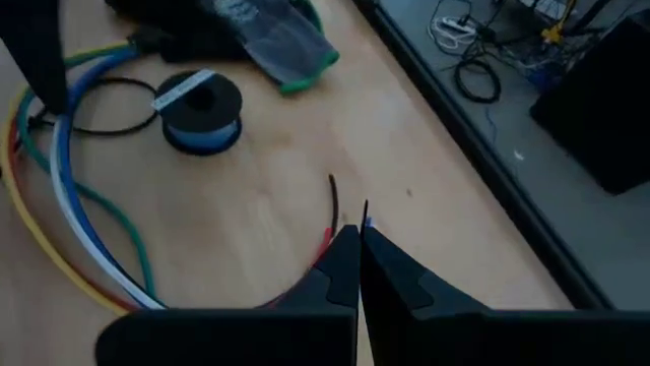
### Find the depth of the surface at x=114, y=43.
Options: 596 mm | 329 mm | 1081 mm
329 mm

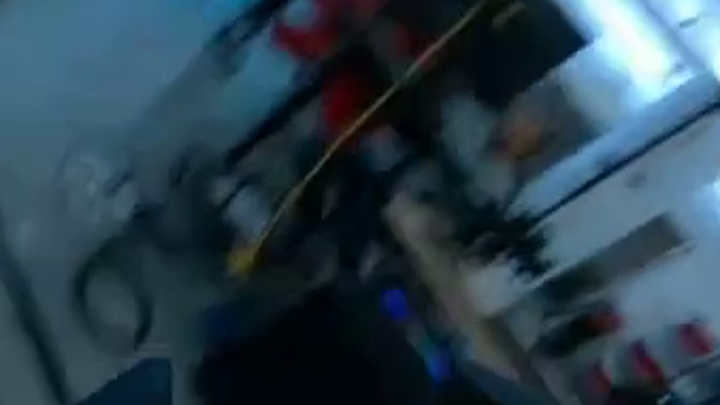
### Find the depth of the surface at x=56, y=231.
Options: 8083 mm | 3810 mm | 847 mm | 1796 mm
1796 mm

